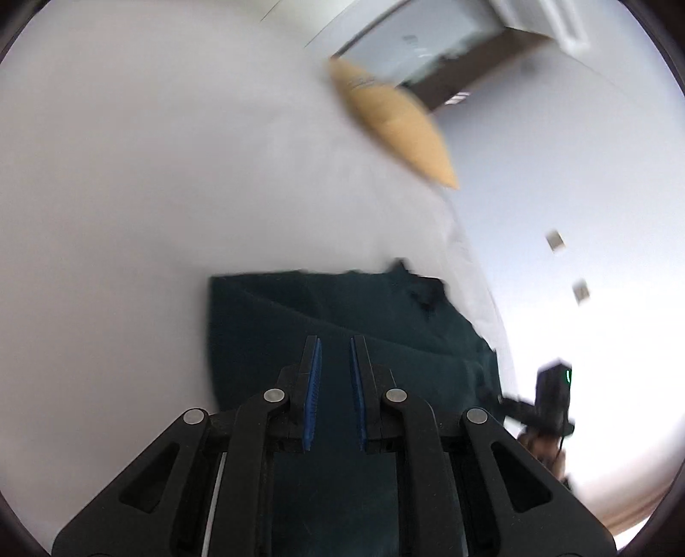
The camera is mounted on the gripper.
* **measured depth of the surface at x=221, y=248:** 0.17 metres.
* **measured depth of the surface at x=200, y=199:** 0.17 metres.
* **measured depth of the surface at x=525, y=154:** 1.42 metres.
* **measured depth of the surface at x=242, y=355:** 0.15 metres.
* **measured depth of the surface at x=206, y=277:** 0.16 metres.
